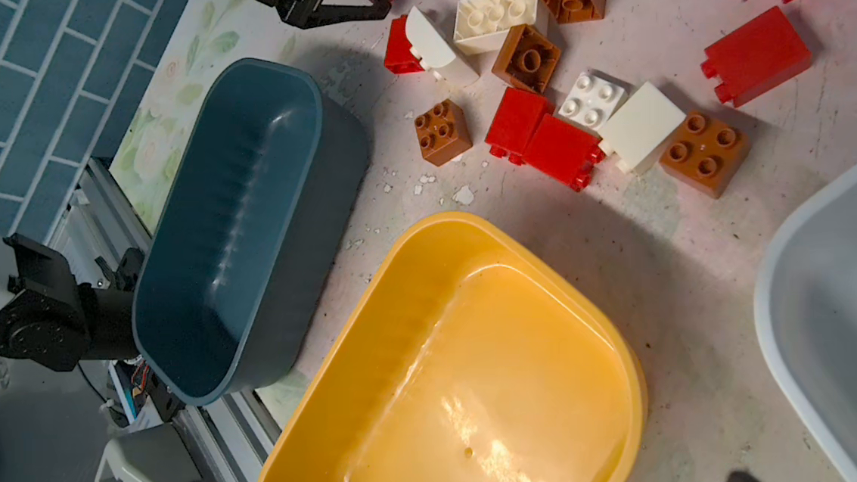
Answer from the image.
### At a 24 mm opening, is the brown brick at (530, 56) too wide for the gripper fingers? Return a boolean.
true

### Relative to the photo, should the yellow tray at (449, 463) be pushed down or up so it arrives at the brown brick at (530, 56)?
up

